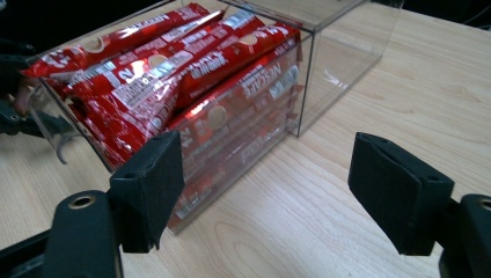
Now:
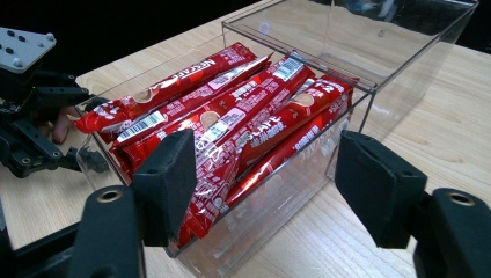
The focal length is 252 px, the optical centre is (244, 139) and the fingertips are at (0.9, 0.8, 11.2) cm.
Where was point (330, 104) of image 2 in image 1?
[275, 46]
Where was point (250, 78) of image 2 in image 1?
[201, 28]
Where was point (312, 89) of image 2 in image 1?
[256, 32]
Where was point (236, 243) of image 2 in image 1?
[191, 182]
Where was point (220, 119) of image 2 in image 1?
[167, 60]
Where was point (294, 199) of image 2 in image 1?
[250, 144]
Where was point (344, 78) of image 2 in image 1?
[289, 21]
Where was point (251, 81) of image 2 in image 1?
[202, 30]
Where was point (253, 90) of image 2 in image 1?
[201, 37]
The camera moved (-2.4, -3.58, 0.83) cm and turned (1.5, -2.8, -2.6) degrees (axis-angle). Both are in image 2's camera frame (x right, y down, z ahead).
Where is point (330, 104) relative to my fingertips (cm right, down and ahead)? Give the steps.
Match in image 1: (275, 46)
Lens distortion: small
Without the rotation = (275, 46) rotated by (-1.5, 2.8, 2.6) degrees = (291, 55)
Shift in y = 55 - 104 = -49 px
Pixels from centre = 55 - 139 = -84 px
Depth = (focal length × move down - pixels from centre × move ahead) / shift = (252 × (-3.58) - (-84) × 0.83) / (-49) = (-902.16 - (-69.72)) / (-49) = -832.44 / (-49) = 17.0 cm
Right of the camera = (x - centre x) × depth / focal length = (330 - 244) × 17.0 / 252 = 5.8 cm
Down from the camera = (y - centre y) × depth / focal length = (104 - 139) × 17.0 / 252 = -2.4 cm
Offset = (right, down, depth) - fingertips = (5.8, -2.4, 17.0) - (0.9, 0.8, 11.2) = (4.9, -3.2, 5.8) cm
Between the fingers? no
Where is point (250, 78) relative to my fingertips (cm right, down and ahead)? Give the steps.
Match in image 1: (201, 28)
Lens distortion: small
Without the rotation = (201, 28) rotated by (-1.5, 2.8, 2.6) degrees = (219, 35)
Shift in y = 35 - 78 = -43 px
Pixels from centre = 35 - 139 = -104 px
Depth = (focal length × move down - pixels from centre × move ahead) / shift = (252 × (-3.58) - (-104) × 0.83) / (-43) = (-902.16 - (-86.32)) / (-43) = -815.84 / (-43) = 19.0 cm
Right of the camera = (x - centre x) × depth / focal length = (250 - 244) × 19.0 / 252 = 0.5 cm
Down from the camera = (y - centre y) × depth / focal length = (78 - 139) × 19.0 / 252 = -4.6 cm
Offset = (right, down, depth) - fingertips = (0.5, -4.6, 19.0) - (0.9, 0.8, 11.2) = (-0.4, -5.4, 7.8) cm
Between the fingers? no
